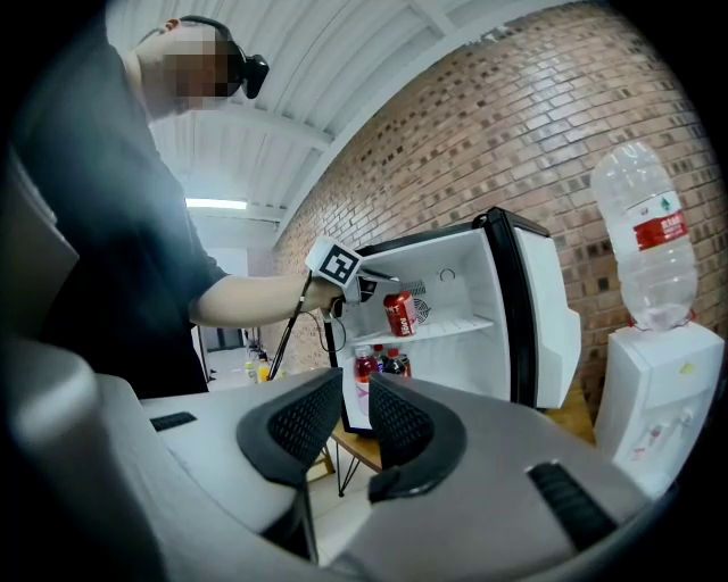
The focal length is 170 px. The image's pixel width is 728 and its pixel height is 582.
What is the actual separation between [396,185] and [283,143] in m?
1.50

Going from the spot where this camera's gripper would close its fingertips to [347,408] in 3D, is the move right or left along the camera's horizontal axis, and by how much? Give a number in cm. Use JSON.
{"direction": "left", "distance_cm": 3.2}

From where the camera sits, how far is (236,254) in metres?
4.09

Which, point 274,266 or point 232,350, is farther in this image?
point 232,350

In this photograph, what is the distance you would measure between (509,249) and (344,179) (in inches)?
55.70

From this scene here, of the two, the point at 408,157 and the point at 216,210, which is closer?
the point at 408,157

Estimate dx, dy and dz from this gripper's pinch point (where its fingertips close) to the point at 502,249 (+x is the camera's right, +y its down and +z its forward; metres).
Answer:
(0.265, -0.117, 0.156)

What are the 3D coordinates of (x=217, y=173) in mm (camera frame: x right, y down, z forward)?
(-1771, -1356, 1487)

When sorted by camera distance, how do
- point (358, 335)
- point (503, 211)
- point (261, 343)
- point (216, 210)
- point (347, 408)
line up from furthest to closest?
point (261, 343) → point (216, 210) → point (358, 335) → point (347, 408) → point (503, 211)

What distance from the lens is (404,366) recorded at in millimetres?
463

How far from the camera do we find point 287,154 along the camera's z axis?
62.85 inches

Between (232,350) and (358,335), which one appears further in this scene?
(232,350)

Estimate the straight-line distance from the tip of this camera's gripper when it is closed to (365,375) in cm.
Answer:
36.1

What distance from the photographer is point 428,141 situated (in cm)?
74.3

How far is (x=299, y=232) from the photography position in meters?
2.04

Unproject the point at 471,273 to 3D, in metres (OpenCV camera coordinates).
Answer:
(0.292, -0.029, 0.415)

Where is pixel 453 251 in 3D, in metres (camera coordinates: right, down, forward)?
(0.230, -0.083, 0.403)

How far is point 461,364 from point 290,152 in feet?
7.83

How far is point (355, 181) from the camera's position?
1.21 m

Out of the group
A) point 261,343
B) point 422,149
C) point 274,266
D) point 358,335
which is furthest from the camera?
point 261,343

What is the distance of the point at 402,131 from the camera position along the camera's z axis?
2.798 feet

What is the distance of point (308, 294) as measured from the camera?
306 millimetres

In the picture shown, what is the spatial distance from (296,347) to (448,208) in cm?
254.4

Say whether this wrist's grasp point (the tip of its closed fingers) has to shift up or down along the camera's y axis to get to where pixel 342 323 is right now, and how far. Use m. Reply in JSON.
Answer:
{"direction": "down", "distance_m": 0.051}

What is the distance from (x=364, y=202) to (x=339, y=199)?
34.6 cm

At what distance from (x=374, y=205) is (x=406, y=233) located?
1.107ft

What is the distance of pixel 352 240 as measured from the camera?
1275 mm
